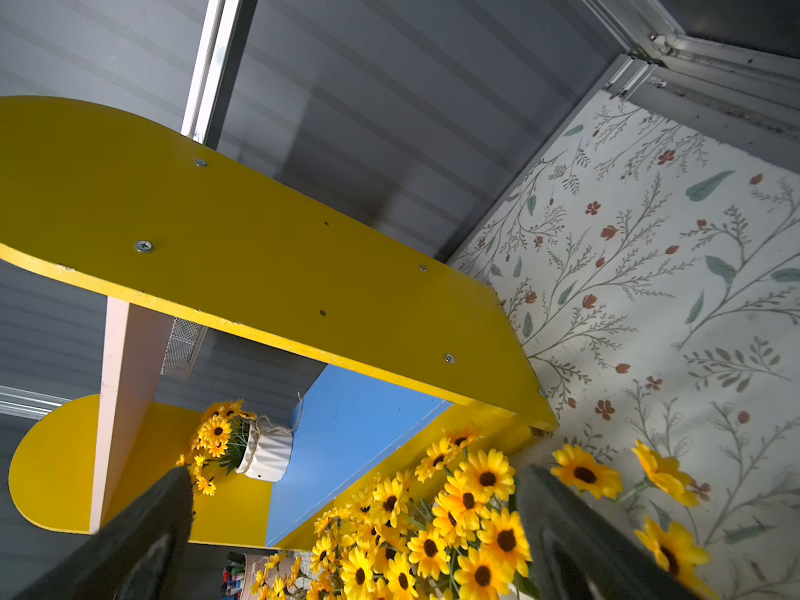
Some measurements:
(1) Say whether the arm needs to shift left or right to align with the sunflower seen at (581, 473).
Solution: Easy: right.
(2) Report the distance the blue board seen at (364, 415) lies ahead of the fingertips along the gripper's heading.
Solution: Roughly 25.6 centimeters ahead of the tips.
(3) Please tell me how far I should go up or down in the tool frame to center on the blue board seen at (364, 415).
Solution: It's 23.1 centimeters down.
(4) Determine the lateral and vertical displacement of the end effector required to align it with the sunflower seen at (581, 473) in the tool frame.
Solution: The gripper should go 14.2 centimeters right and 10.8 centimeters down.
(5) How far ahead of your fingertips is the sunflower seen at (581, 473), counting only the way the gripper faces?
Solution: I'd say 8.7 centimeters.
